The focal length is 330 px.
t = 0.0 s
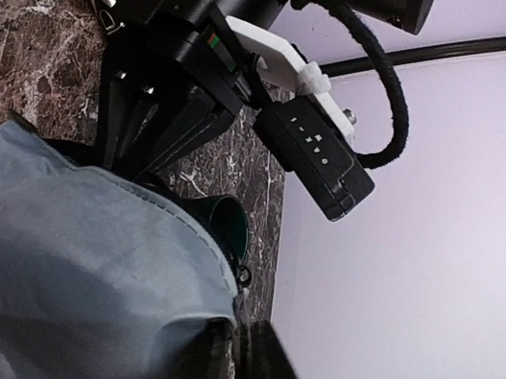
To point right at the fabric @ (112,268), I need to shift 3.6 centimetres left and 2.4 centimetres up.
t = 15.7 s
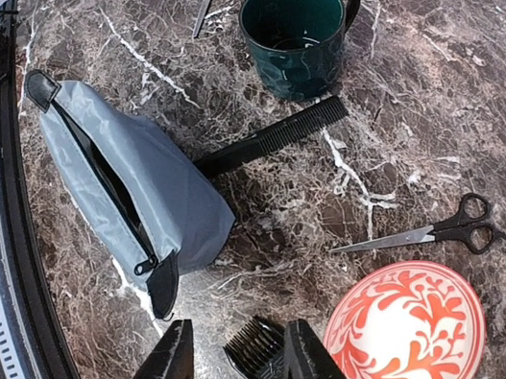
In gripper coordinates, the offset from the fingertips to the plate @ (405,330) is 12.9 centimetres right, 11.7 centimetres down and 7.4 centimetres forward.
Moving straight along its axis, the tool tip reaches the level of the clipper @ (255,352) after 8.9 centimetres.
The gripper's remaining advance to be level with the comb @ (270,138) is 22.1 centimetres.
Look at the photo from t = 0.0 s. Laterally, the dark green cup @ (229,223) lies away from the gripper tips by 1.2 centimetres left.
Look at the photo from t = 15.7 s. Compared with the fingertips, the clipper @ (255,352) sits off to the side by 1.4 centimetres right.
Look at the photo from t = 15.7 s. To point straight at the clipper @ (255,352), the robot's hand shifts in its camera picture down.
